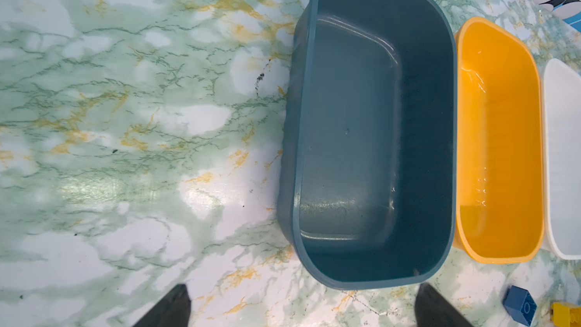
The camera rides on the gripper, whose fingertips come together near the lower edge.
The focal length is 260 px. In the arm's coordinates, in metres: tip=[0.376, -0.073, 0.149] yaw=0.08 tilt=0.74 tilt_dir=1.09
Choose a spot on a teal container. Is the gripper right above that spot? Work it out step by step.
Teal container: pixel (356, 113)
Where the gripper would land: (224, 236)
Gap right in the image ≈ 0.131 m
Gap up in the image ≈ 0.110 m
Image right, in the arm's axes = (cos(yaw), sin(yaw)) = (cos(0.08), sin(0.08)) = (0.997, 0.080)
Image up, in the arm's axes = (-sin(yaw), cos(yaw)) = (-0.080, 0.997)
Move = gap right * image right + gap up * image up = 0.131 * (0.997, 0.080) + 0.110 * (-0.080, 0.997) = (0.122, 0.120) m
New position = tip + move = (0.376, -0.073) + (0.122, 0.120) = (0.498, 0.047) m
Distance to move = sqrt(0.122^2 + 0.120^2) = 0.171 m
Lined up (within 0.02 m)? 0.171 >= 0.02, so no
